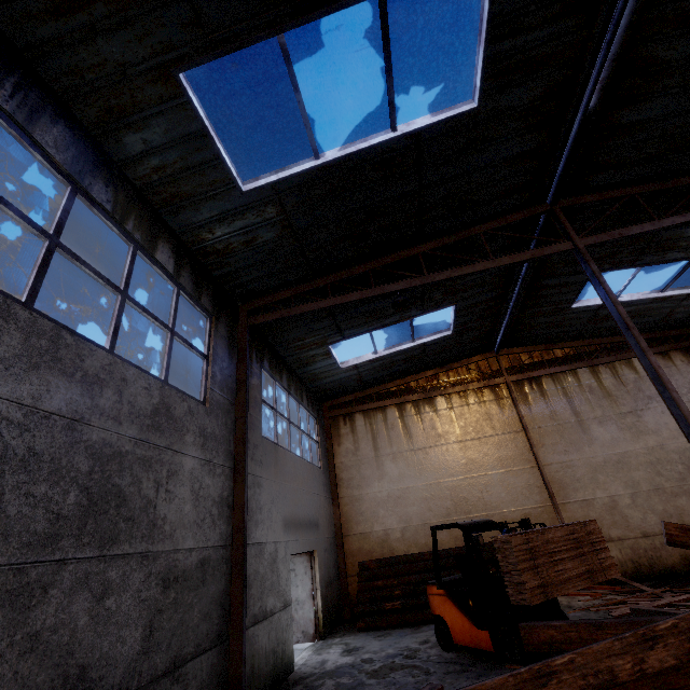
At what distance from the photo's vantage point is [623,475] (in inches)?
482

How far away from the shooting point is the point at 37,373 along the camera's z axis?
11.6 feet

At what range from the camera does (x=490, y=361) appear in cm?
1519

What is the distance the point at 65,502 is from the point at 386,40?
706 centimetres

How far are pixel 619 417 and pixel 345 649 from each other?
486 inches

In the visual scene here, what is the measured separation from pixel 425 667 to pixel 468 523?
109 inches

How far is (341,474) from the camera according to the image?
564 inches

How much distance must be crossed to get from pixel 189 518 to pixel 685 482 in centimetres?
1558

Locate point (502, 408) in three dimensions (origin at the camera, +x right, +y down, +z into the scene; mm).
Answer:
(6492, 2592, 14180)

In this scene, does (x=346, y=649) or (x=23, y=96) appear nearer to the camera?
(x=23, y=96)

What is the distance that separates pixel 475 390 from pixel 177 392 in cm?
1238

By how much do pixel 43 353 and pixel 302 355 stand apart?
8312 mm

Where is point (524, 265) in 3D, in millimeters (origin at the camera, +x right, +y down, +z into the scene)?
(5358, -2365, 10297)

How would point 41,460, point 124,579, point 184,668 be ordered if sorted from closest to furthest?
point 41,460
point 124,579
point 184,668

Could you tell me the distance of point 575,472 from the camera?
1260 centimetres

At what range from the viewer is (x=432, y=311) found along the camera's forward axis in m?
11.2

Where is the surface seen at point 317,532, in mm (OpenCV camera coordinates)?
(-890, 6053, 11164)

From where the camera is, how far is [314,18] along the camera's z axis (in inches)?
177

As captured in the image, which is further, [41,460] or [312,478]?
[312,478]

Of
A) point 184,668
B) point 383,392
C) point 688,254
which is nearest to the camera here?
point 184,668

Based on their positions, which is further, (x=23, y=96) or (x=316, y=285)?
(x=316, y=285)

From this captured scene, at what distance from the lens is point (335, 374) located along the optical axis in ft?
44.7

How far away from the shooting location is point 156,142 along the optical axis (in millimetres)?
5324
